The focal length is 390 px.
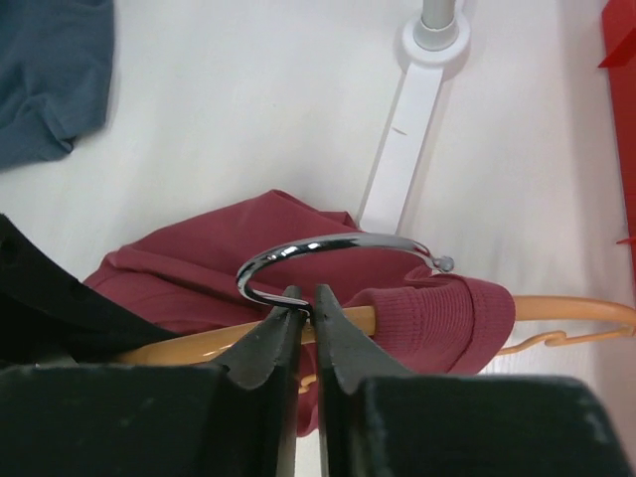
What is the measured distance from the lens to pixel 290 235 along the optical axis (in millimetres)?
286

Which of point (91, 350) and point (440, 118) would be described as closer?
point (91, 350)

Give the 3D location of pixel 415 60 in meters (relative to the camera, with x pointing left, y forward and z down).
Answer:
(-0.081, 0.321, -0.151)

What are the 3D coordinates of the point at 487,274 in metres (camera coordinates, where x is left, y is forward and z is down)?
(-0.132, 0.301, 0.026)

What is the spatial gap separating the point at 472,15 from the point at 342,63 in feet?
0.403

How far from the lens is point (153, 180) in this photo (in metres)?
0.359

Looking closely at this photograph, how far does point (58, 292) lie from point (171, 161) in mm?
252

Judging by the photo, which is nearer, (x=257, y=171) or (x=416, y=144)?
(x=416, y=144)

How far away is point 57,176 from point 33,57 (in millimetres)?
114

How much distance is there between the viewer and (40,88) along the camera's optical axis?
0.375 m

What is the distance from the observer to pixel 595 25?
1.073 feet

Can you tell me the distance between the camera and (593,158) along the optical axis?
1.006 feet

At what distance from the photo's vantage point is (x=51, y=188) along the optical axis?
0.374m

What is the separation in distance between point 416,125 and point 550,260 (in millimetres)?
147

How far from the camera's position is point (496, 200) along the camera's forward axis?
311 millimetres

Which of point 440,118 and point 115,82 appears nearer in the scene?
point 440,118

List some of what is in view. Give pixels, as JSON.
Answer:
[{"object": "metal hook", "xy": [328, 243]}, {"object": "hanger", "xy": [581, 310]}]

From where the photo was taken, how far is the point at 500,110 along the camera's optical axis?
32.5 cm
